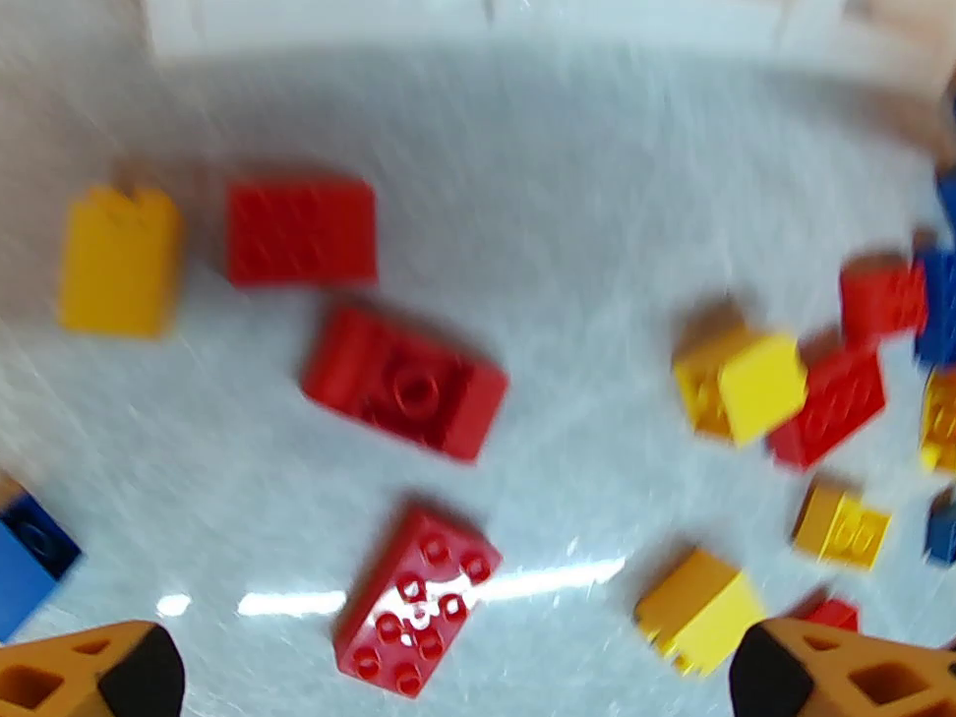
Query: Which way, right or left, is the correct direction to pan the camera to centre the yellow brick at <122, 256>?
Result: left
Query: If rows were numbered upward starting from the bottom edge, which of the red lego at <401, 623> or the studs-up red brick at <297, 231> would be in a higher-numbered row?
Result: the studs-up red brick
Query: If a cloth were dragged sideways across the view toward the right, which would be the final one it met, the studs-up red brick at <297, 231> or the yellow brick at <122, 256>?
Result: the studs-up red brick
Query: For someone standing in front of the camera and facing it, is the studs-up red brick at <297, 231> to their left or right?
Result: right
